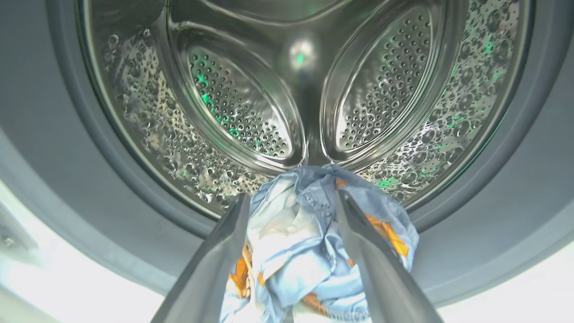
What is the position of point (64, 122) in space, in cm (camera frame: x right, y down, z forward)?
(-14.5, -3.2, 13.4)

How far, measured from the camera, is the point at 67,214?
0.12m

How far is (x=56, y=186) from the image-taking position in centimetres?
12.1

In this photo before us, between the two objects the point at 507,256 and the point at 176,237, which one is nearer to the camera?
the point at 507,256

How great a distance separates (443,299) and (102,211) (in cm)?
23.7

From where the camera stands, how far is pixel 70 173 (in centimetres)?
13.2

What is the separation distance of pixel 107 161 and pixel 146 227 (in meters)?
0.06

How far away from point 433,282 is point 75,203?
0.770 ft

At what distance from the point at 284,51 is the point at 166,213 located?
0.956 ft

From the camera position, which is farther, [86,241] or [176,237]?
[176,237]

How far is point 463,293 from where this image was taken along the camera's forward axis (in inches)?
5.36

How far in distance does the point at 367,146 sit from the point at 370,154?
0.050ft

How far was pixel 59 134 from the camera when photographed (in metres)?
0.13

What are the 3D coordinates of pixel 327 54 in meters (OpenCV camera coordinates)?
(0.061, -0.185, 0.345)

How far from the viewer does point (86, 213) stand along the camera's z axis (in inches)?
5.30

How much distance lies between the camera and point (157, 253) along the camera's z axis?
6.63 inches

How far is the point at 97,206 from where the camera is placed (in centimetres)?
14.4

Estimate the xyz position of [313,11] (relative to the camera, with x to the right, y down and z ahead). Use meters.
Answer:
(0.035, -0.232, 0.313)

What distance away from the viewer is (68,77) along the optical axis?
5.53 inches

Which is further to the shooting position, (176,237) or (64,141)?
(176,237)

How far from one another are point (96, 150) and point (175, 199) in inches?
3.12
